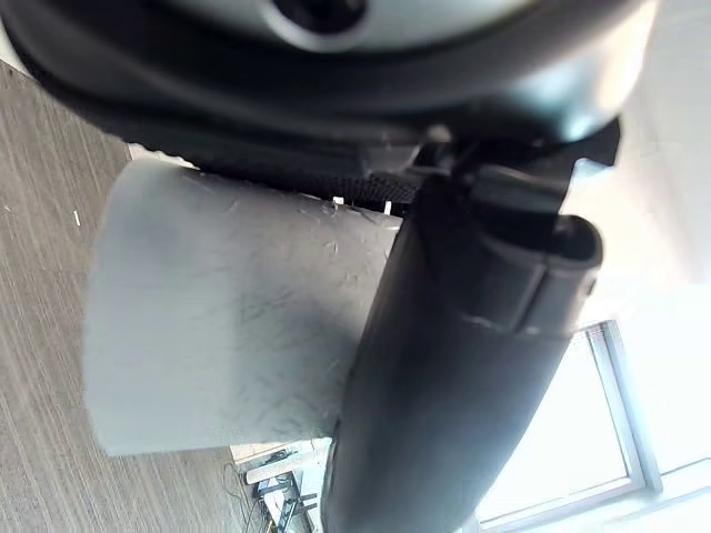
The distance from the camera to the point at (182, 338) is 8 cm.
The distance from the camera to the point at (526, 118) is 5 cm.
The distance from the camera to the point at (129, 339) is 7 cm.
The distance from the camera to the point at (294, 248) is 8 cm.
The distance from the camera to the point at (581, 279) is 5 cm.
